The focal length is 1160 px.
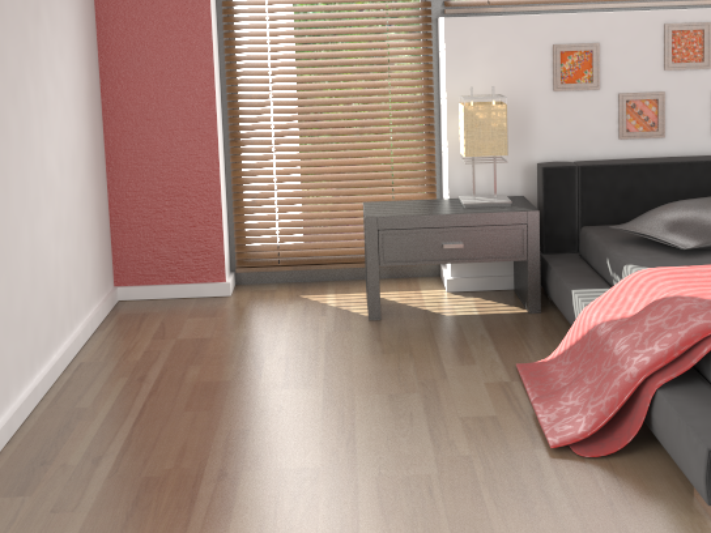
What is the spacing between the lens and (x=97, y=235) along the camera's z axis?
16.1 ft

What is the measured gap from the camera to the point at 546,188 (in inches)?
192

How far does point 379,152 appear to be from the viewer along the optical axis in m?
5.29

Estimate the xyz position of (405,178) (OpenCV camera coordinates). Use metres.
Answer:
(0.23, -0.41, 5.38)

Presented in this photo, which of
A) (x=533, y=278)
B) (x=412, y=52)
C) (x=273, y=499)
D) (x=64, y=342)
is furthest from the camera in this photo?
(x=412, y=52)

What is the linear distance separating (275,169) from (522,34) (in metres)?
1.28

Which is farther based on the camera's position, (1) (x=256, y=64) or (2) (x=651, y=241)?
(1) (x=256, y=64)

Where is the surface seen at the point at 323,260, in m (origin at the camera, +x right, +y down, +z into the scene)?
(-0.15, -0.03, 5.39)

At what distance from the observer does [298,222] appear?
536 cm

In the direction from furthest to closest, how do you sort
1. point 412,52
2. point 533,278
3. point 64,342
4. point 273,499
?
point 412,52
point 533,278
point 64,342
point 273,499

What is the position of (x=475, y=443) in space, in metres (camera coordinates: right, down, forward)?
(0.34, 0.50, 3.34)

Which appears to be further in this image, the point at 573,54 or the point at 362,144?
the point at 362,144

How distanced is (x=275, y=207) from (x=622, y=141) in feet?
5.24

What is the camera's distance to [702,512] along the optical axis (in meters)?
2.83

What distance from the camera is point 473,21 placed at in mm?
4898

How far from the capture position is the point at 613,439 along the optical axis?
3234mm

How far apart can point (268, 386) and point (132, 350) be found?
74cm

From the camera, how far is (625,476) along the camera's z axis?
3.07m

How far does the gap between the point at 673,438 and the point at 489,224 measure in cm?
179

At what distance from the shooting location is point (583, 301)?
412 cm

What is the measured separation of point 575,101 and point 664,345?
1979 mm

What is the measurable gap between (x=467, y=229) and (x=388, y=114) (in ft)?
2.88

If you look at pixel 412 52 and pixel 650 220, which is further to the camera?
pixel 412 52
